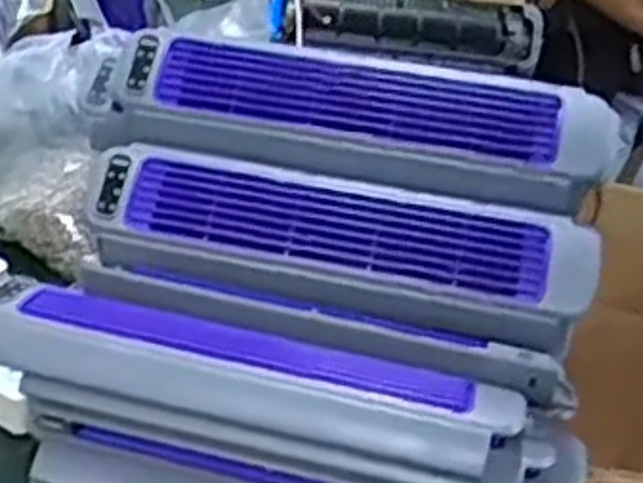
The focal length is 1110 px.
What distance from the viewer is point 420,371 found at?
2.043ft

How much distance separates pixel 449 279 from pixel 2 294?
256 millimetres

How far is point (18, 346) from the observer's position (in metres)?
0.59

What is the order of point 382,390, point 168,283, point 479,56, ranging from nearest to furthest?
point 382,390, point 168,283, point 479,56

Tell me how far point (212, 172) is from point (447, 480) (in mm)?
231

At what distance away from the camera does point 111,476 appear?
1.983ft

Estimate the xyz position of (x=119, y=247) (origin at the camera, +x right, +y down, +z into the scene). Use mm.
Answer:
(-124, 4, 676)

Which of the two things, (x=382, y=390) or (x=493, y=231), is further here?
(x=493, y=231)

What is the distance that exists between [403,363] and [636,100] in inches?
48.03

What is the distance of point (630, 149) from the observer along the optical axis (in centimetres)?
152.0

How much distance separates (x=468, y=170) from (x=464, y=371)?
5.20 inches

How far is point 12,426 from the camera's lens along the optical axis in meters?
0.69

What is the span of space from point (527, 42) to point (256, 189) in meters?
0.64

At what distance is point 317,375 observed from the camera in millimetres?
607

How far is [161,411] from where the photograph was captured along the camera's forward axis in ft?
1.98

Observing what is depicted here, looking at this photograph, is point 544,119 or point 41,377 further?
point 544,119

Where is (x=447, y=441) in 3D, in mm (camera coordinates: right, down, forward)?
(64, 102, 574)

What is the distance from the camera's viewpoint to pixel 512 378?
0.62 meters

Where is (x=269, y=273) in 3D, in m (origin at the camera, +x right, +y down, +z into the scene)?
(-0.031, 0.019, 0.661)

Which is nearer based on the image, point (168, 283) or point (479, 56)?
point (168, 283)

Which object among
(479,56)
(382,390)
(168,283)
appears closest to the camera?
(382,390)

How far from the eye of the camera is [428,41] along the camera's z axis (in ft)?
4.08

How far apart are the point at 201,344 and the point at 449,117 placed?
20.9 cm
